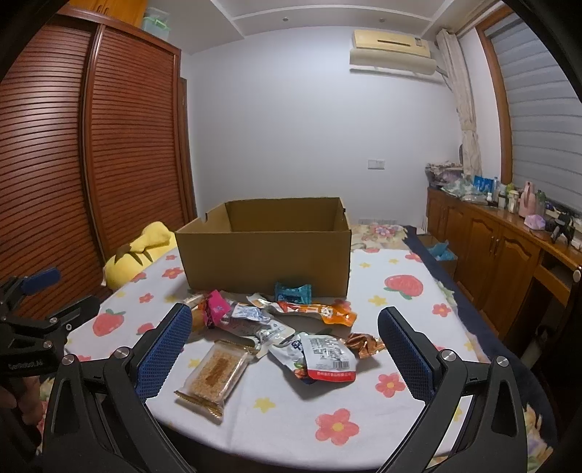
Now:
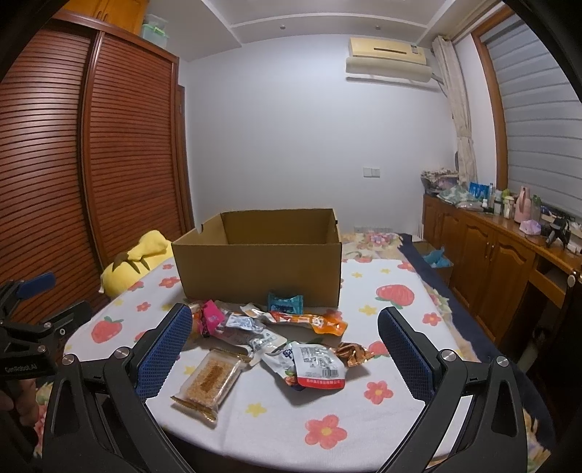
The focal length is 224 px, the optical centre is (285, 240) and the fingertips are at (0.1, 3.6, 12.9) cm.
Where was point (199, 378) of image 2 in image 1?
[204, 372]
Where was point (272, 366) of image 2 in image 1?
[280, 358]
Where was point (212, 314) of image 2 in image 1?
[218, 305]
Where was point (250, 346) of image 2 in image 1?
[256, 337]
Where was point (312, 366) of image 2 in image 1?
[322, 358]
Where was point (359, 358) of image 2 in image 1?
[370, 349]
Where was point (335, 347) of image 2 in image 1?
[345, 338]
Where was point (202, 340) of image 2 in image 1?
[207, 332]
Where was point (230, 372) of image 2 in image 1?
[237, 365]
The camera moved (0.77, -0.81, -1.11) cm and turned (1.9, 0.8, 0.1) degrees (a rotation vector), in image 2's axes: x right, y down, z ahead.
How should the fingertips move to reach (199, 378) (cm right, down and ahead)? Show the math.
In image 1: (204, 372)
Lens distortion: too large to triangulate
Depth ~ 22.2 cm
Right of the camera ~ -10.5 cm
Down from the camera ~ 16.9 cm
Offset = (right, down, depth) - fingertips = (-10.5, 16.9, 22.2) - (0.1, 3.6, 12.9) = (-10.6, 13.3, 9.3) cm
Between the fingers? no
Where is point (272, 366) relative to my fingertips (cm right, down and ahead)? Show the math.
In image 1: (280, 358)
Lens distortion: too large to triangulate
Depth ~ 25.5 cm
Right of the camera ~ -1.6 cm
Down from the camera ~ 16.1 cm
Offset = (right, down, depth) - fingertips = (-1.6, 16.1, 25.5) - (0.1, 3.6, 12.9) = (-1.7, 12.5, 12.6) cm
Between the fingers? no
